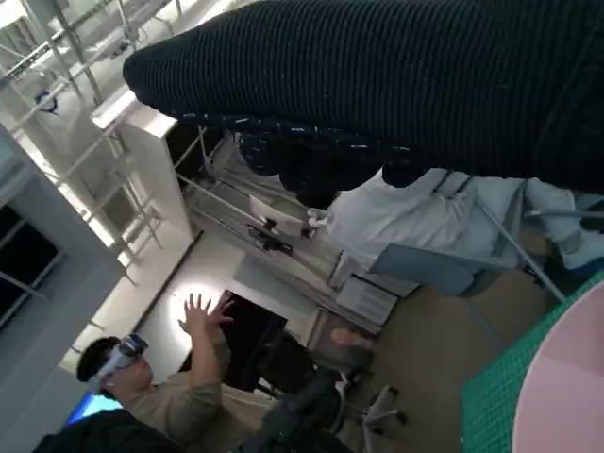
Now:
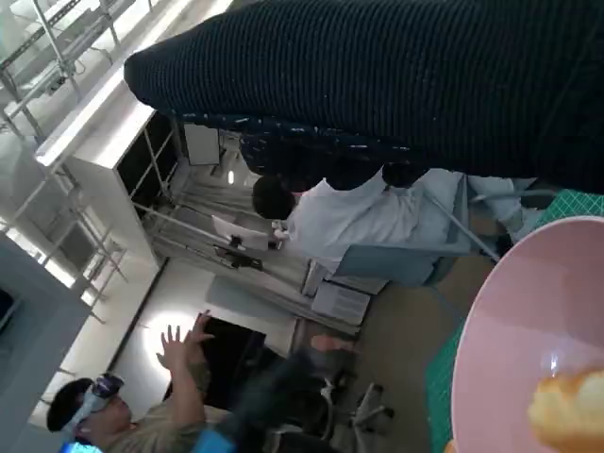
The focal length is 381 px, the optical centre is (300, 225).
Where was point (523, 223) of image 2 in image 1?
[580, 246]
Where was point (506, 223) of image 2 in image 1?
[560, 243]
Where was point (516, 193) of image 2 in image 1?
[577, 213]
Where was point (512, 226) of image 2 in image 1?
[567, 248]
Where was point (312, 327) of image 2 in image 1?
[334, 320]
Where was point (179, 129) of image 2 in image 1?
hidden
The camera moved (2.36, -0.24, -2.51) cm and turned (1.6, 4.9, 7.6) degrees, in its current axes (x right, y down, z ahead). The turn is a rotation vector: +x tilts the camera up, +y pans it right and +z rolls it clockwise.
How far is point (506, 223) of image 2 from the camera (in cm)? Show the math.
Match in image 1: (560, 243)
Lens distortion: small
Without the rotation = (560, 243) rotated by (-1.6, -4.9, -7.6) degrees = (516, 222)
Shift in x = 516 - 506 = 10 px
Pixels from centre = 516 - 300 = 216 px
Depth = (focal length * move right - pixels from centre * move ahead) / shift = (381 * 2.36 - 216 * (-2.51)) / 10 = (899.16 - (-542.16)) / 10 = 1441.32 / 10 = 144.1 cm
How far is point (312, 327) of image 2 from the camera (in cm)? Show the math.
Match in image 1: (334, 320)
Lens distortion: small
Without the rotation = (334, 320) rotated by (-1.6, -4.9, -7.6) degrees = (315, 328)
Shift in x = 315 - 312 = 3 px, too small to triangulate
Estimated depth: about 422.3 cm
